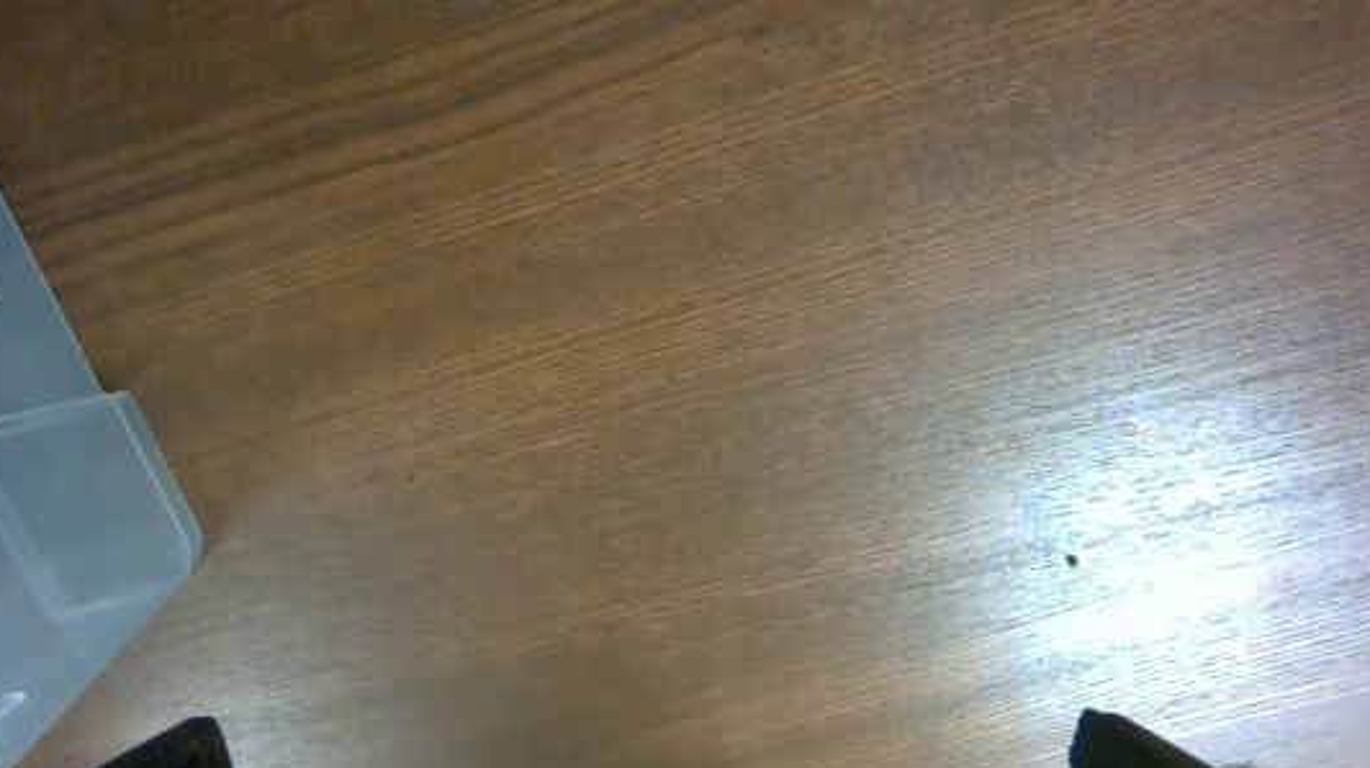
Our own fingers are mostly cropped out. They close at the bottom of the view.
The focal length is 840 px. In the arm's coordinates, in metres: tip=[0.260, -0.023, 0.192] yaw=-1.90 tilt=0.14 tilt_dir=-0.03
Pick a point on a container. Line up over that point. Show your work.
Container: pixel (8, 535)
Going straight down, the gripper lands at: (659, 388)
Offset right in the picture ≈ -0.241 m
Offset up in the picture ≈ -0.057 m
Picture right, in the arm's axes = (cos(yaw), sin(yaw)) = (cos(-1.90), sin(-1.90)) = (-0.323, -0.946)
Picture up, in the arm's axes = (-sin(yaw), cos(yaw)) = (0.946, -0.323)
Move = offset right × picture right + offset up × picture up = -0.241 × (-0.323, -0.946) + (-0.057) × (0.946, -0.323) = (0.024, 0.246) m
Goal = tip + move = (0.260, -0.023) + (0.024, 0.246) = (0.284, 0.223) m
Distance to move = √(0.024² + 0.246²) = 0.247 m
Already lined up (within 0.02 m)? 0.247 ≥ 0.02, so no
